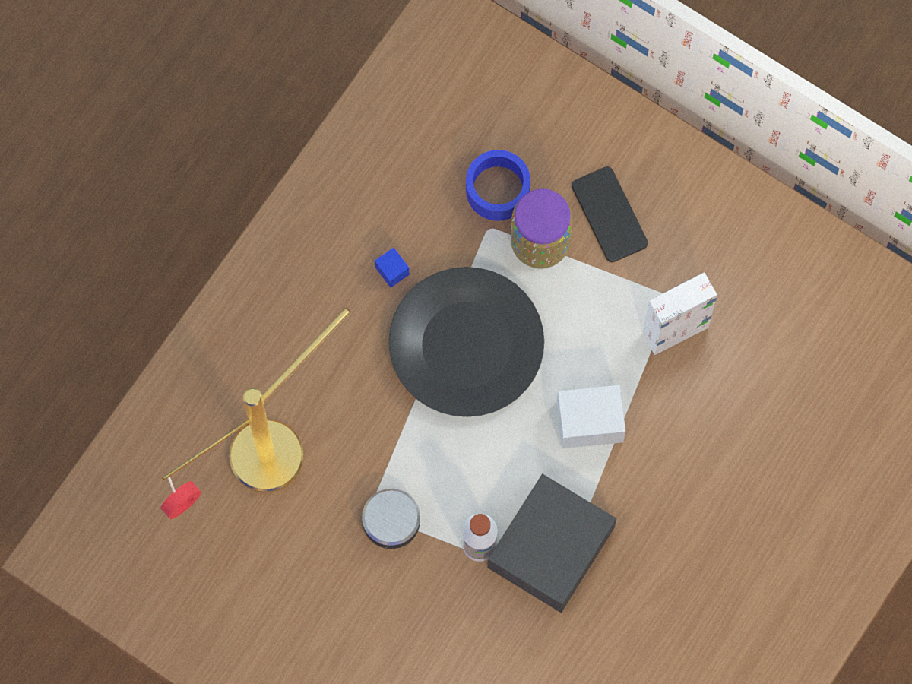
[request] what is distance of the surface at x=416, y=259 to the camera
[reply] 16.4ft
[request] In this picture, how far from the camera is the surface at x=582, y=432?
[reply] 15.9ft
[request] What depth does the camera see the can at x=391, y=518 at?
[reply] 15.9ft
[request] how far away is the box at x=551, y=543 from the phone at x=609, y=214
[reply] 1.7ft
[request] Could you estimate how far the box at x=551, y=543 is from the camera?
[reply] 15.8ft
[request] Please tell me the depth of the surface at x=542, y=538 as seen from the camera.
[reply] 15.8ft
